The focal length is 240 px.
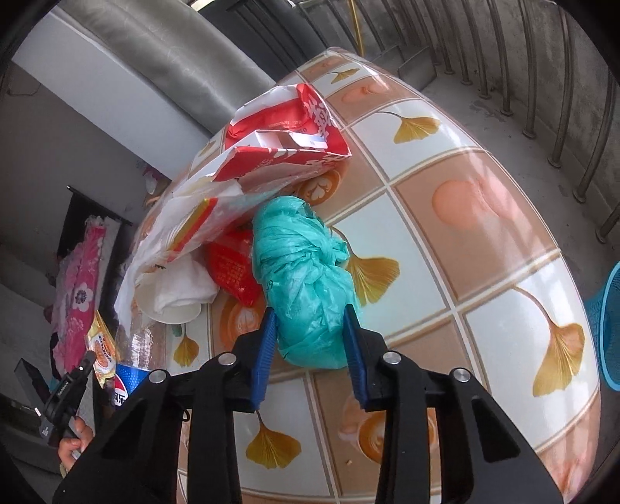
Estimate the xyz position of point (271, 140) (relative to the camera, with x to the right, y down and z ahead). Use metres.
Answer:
(-0.026, -0.084, 0.158)

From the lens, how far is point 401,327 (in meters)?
0.121

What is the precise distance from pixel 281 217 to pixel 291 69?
815 mm

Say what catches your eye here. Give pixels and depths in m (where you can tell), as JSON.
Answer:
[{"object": "green bag", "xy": [306, 279], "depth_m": 0.110}, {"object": "red foil packet", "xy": [229, 267], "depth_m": 0.190}, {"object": "blue mesh basket", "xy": [608, 329]}]

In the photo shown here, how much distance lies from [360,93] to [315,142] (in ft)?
0.414

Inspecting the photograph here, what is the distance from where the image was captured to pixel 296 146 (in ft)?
0.513

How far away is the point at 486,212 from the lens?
11.3 cm

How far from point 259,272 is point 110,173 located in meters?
2.062

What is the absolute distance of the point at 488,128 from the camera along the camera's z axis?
585 mm

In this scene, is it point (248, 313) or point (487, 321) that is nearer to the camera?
point (487, 321)

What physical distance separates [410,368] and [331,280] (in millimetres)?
60

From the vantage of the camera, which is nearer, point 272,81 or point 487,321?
point 487,321

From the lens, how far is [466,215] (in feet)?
0.394

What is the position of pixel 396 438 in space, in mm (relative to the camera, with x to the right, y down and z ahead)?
(21, 43, 41)

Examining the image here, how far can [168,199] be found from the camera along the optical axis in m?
0.434

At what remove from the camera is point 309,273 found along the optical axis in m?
0.112

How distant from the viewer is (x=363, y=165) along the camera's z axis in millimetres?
182

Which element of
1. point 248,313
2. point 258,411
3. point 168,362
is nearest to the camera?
point 258,411
